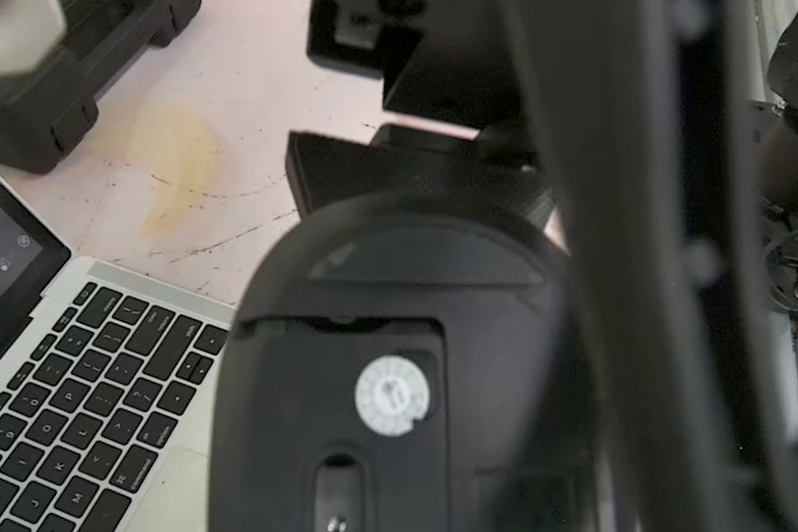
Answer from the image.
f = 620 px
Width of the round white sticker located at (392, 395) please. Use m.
0.010 metres
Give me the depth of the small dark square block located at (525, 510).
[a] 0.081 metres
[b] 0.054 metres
a
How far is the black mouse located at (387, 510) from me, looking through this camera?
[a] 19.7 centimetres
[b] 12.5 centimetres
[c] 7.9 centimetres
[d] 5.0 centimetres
c
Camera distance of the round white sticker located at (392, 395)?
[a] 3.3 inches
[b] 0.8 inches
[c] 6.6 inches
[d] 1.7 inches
a
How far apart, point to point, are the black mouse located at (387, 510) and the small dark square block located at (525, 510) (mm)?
18 millimetres
